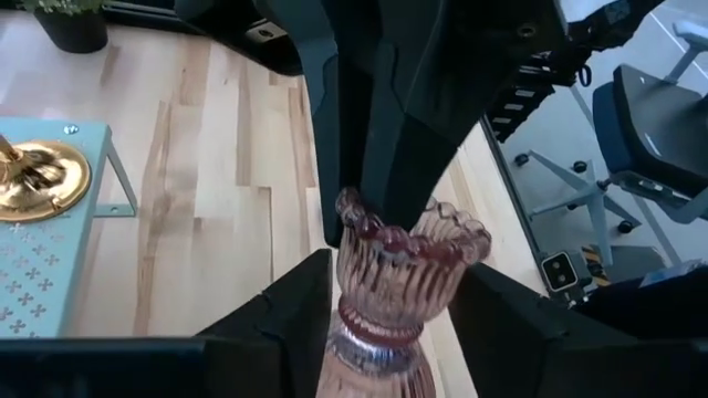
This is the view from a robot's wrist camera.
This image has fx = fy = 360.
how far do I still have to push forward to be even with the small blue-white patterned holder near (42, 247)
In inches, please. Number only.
4.4
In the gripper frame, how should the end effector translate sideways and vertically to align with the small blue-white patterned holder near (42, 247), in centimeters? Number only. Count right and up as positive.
-21.7, -5.2
